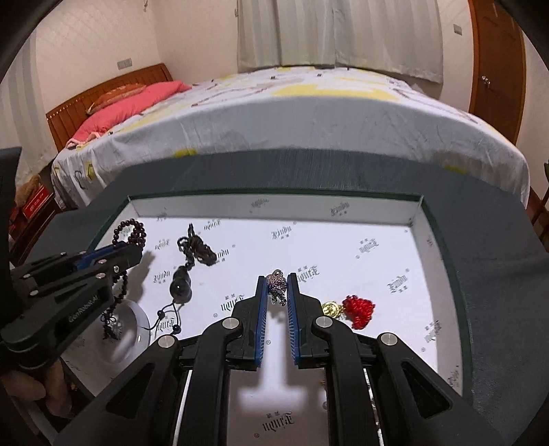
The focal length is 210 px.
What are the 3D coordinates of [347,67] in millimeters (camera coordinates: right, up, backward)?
(521, 1216, -1163)

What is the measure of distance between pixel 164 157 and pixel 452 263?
0.559 meters

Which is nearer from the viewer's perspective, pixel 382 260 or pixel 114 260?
pixel 114 260

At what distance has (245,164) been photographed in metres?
0.325

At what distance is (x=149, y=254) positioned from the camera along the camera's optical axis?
0.189 metres

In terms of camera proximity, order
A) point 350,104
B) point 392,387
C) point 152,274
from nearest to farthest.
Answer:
point 392,387
point 152,274
point 350,104

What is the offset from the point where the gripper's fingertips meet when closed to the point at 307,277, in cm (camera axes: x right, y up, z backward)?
(2.1, 0.1, -2.5)

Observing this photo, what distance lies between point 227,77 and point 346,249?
1.722 m

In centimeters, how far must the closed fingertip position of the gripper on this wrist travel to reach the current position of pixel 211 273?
6.6

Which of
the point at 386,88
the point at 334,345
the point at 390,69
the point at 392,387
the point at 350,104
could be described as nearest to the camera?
the point at 392,387

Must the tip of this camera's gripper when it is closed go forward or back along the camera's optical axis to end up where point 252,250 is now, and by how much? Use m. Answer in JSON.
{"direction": "forward", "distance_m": 0.049}

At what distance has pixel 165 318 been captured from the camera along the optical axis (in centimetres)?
13.9

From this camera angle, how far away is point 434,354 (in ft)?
0.307

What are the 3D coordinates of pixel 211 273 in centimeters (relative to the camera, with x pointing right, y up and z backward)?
(-5.5, -3.6, -16.5)

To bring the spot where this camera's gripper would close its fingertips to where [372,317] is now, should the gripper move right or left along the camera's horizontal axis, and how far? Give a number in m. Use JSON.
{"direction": "right", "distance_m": 0.063}

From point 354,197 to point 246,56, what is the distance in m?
1.800

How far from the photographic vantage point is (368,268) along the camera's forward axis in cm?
15.1

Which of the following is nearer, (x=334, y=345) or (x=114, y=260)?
(x=334, y=345)

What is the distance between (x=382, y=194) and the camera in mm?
162

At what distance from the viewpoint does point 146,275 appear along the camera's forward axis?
0.170 m

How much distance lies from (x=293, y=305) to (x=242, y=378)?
0.219 feet

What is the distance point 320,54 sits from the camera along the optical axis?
44.38 inches

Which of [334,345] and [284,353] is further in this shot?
[284,353]

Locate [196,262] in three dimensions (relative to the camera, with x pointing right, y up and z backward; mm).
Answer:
(-72, -29, -175)

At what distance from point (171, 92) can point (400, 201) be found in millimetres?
1553

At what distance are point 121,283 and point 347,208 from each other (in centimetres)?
21.6

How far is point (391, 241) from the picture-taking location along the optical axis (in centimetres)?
16.5
